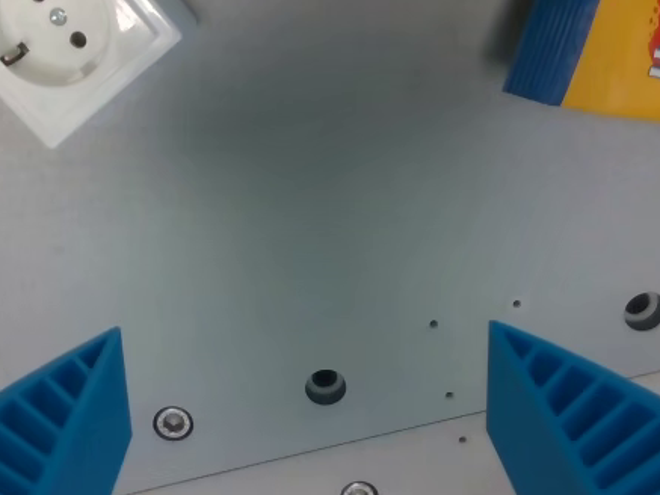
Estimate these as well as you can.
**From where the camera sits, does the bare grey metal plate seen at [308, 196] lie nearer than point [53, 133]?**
no

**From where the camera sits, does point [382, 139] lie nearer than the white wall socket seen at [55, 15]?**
no

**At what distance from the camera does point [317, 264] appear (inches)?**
15.3 inches

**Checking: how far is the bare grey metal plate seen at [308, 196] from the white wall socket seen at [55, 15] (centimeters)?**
12.3 centimeters

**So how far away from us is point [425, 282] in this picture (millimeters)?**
396 millimeters

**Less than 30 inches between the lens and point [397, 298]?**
yes

